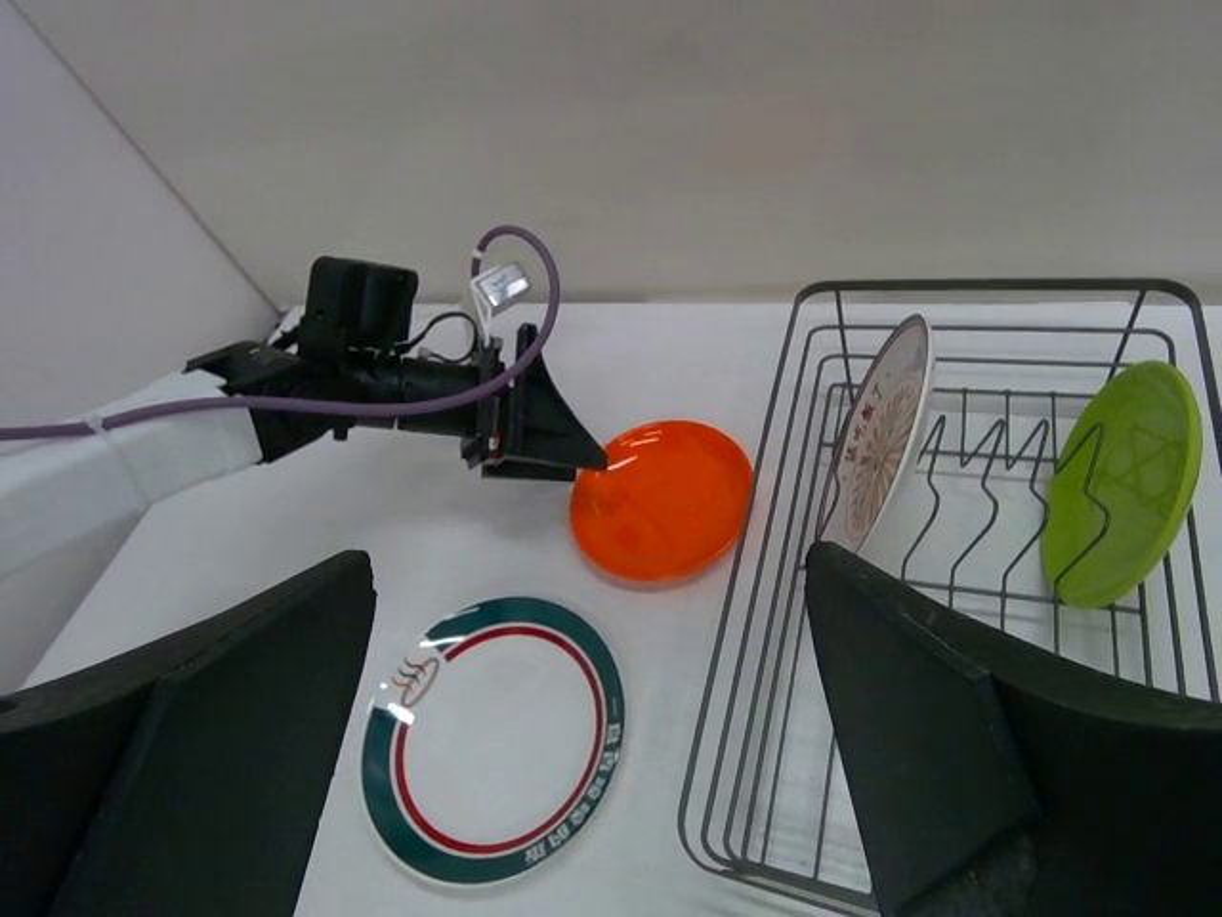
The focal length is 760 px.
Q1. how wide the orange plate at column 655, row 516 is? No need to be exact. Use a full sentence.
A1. The width of the orange plate at column 655, row 516 is 6 in.

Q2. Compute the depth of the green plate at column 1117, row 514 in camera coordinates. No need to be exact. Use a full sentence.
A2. The distance from the camera to the green plate at column 1117, row 514 is 17 in.

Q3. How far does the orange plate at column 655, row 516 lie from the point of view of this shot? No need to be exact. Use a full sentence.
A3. The image puts the orange plate at column 655, row 516 at a depth of 24 in.

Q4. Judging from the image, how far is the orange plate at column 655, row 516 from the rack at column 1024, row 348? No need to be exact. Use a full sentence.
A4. distance from the orange plate at column 655, row 516 to the rack at column 1024, row 348 is roughly 13 in

